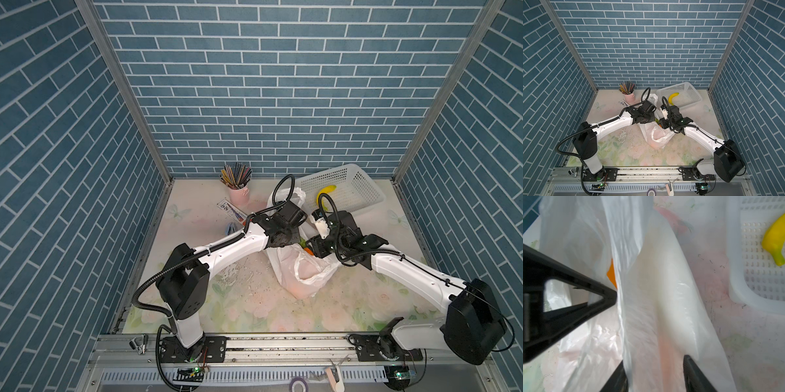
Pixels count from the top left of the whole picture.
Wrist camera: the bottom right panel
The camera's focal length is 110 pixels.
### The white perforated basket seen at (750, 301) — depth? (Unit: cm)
Approximately 12.1 centimeters.

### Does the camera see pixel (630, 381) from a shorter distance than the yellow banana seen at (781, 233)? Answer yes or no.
yes

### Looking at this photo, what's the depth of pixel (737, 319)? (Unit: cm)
The camera is 21.2 centimeters from pixel (737, 319).

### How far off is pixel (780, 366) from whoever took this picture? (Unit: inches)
It's 7.1 inches away.

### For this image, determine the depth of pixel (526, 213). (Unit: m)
I'd estimate 0.436 meters.

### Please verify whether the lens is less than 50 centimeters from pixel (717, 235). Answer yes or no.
yes

